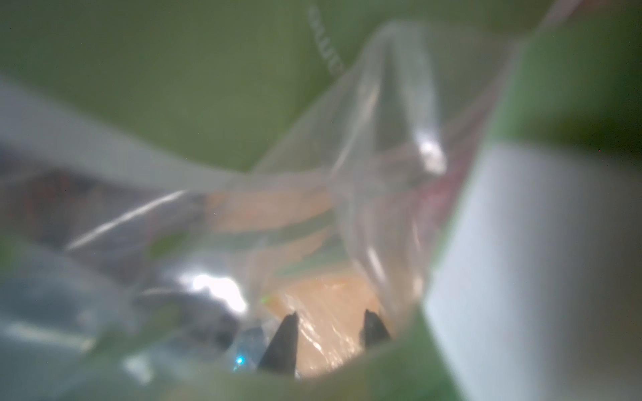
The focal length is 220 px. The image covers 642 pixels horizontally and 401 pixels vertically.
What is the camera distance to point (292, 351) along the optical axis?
0.09 metres

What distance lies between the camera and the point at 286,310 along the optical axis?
191 mm

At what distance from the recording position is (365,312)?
16.7cm

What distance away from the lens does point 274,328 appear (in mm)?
188
